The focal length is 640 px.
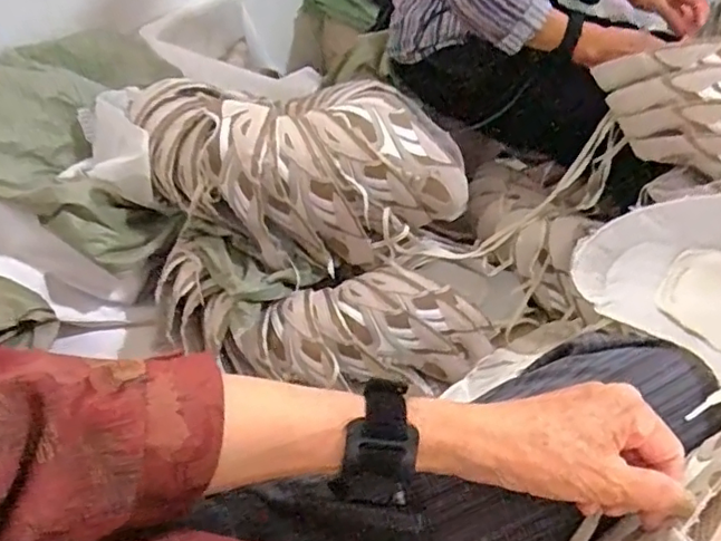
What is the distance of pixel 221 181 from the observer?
86.0cm

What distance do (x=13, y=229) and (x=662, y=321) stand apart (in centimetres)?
83.0

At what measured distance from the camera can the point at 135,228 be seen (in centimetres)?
93.3

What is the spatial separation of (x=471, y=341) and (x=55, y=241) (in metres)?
0.62

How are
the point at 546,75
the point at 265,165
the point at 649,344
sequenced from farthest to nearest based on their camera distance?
the point at 546,75 > the point at 265,165 > the point at 649,344

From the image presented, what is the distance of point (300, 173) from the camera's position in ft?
2.82

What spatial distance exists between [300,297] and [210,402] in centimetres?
62.2

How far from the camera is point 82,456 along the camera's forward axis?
273 millimetres

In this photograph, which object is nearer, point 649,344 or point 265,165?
point 649,344

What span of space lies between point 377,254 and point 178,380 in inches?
27.05

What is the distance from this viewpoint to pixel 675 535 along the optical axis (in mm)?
339

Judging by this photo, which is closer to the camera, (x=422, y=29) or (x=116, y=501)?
(x=116, y=501)

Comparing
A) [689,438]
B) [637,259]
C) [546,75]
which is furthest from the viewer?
[546,75]

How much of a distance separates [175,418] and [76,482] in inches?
1.92

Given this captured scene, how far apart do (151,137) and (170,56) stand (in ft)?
1.34

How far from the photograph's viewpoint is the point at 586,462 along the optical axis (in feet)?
1.04

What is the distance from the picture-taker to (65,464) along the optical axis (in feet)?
0.89

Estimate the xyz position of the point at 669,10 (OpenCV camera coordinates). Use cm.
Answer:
(52.2, -43.8, 110.1)

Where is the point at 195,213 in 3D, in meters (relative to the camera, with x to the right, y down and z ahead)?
(-0.232, -0.078, 0.901)

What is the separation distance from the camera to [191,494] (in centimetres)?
30.3

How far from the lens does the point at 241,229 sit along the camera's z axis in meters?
0.89

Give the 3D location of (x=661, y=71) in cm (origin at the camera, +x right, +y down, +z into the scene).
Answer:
(39.5, -25.9, 85.0)

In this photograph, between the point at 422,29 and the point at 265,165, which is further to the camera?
the point at 422,29
